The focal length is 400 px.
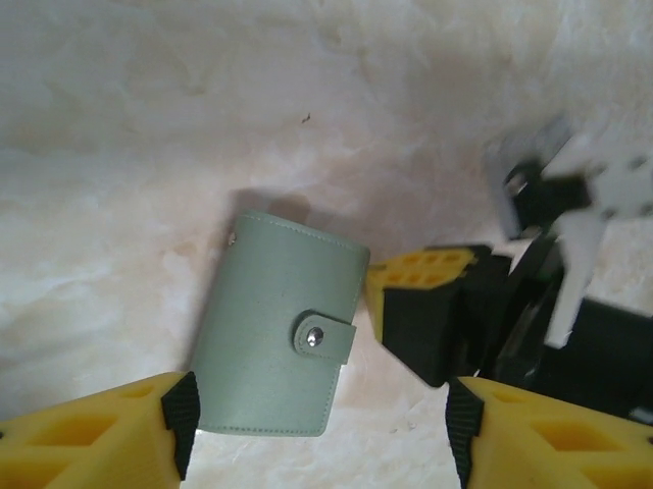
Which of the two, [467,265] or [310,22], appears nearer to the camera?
[467,265]

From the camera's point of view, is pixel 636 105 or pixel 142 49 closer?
pixel 142 49

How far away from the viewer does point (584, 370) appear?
0.151 meters

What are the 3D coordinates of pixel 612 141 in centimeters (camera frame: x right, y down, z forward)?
(27.9, -10.2, 37.8)

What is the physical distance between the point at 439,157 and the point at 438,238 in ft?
0.180

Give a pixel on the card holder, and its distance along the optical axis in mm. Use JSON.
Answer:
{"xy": [281, 326], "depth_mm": 195}

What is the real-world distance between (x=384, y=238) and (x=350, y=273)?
1.87 inches

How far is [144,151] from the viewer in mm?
182

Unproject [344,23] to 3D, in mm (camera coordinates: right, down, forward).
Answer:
(14, -128, 228)

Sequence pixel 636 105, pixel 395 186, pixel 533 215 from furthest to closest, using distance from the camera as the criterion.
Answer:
pixel 636 105, pixel 395 186, pixel 533 215

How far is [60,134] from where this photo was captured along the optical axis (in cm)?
16.6

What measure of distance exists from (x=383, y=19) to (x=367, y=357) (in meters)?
0.207

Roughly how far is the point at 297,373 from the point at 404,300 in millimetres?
66

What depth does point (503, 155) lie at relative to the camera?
0.137 metres

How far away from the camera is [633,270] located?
41.1 centimetres

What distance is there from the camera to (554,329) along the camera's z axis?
0.153m

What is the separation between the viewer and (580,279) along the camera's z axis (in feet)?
0.457

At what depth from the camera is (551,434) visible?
71 mm
